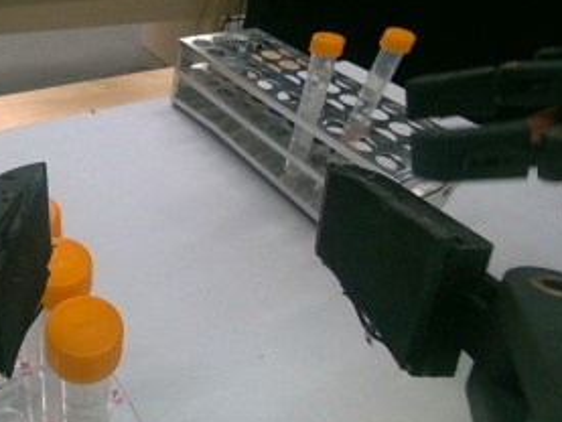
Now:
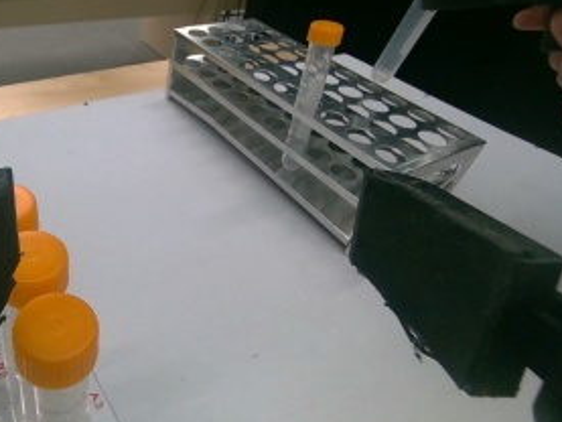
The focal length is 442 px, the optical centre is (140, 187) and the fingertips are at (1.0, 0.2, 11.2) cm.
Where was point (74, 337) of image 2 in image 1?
[101, 336]
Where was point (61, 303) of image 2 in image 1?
[88, 304]
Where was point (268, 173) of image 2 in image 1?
[272, 179]
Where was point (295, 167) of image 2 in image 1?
[297, 173]
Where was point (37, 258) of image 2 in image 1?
[64, 263]
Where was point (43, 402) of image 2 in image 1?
[70, 397]
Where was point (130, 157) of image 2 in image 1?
[138, 164]
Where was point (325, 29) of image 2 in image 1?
[327, 41]
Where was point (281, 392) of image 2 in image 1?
[286, 391]
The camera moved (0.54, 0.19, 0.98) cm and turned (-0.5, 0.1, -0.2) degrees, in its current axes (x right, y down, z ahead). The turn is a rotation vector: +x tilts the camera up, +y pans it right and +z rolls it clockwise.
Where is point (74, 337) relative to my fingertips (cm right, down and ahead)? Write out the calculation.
Same point in image 1: (101, 336)
Lens distortion: small
With the camera's turn undone = (101, 336) rotated by (0.5, -0.1, 0.2) degrees = (100, 332)
Shift in x = 100 − 74 = 26 px
Pixels from centre = 100 − 140 = -40 px
Depth = (focal length × move right − pixels from centre × move ahead) / shift = (442 × 0.54 − (-40) × 0.98) / 26 = (238.68 − (-39.2)) / 26 = 277.88 / 26 = 10.7 cm
Right of the camera = (x − centre x) × depth / focal length = (74 − 140) × 10.7 / 442 = -1.6 cm
Down from the camera = (y − centre y) × depth / focal length = (337 − 187) × 10.7 / 442 = 3.6 cm
Offset = (right, down, depth) − fingertips = (-1.6, 3.6, 10.7) − (1.0, 0.2, 11.2) = (-2.6, 3.4, -0.5) cm
Is that point where the fingertips would close? no
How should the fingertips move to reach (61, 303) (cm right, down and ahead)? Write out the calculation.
Same point in image 1: (88, 304)
Lens distortion: small
With the camera's turn undone = (88, 304) rotated by (0.5, -0.1, 0.2) degrees = (87, 300)
Shift in x = 87 − 61 = 26 px
Pixels from centre = 87 − 140 = -53 px
Depth = (focal length × move right − pixels from centre × move ahead) / shift = (442 × 0.54 − (-53) × 0.98) / 26 = (238.68 − (-51.94)) / 26 = 290.62 / 26 = 11.2 cm
Right of the camera = (x − centre x) × depth / focal length = (61 − 140) × 11.2 / 442 = -2.0 cm
Down from the camera = (y − centre y) × depth / focal length = (303 − 187) × 11.2 / 442 = 2.9 cm
Offset = (right, down, depth) − fingertips = (-2.0, 2.9, 11.2) − (1.0, 0.2, 11.2) = (-3.0, 2.7, 0.0) cm
Is that point where the fingertips would close? no
